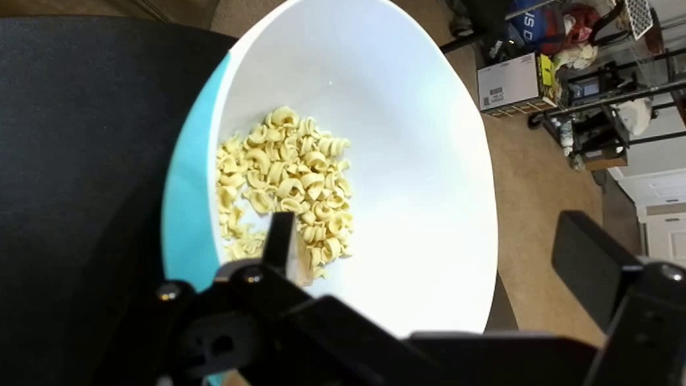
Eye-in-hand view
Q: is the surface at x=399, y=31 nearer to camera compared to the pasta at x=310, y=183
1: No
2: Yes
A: 2
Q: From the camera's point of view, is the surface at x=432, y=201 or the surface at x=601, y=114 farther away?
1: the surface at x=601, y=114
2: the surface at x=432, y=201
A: 1
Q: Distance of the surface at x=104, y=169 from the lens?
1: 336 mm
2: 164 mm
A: 1
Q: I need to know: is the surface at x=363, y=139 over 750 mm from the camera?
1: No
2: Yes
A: 1
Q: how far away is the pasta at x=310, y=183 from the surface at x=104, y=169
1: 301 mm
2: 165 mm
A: 2
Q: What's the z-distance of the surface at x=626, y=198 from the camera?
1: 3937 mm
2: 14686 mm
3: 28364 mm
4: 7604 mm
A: 1
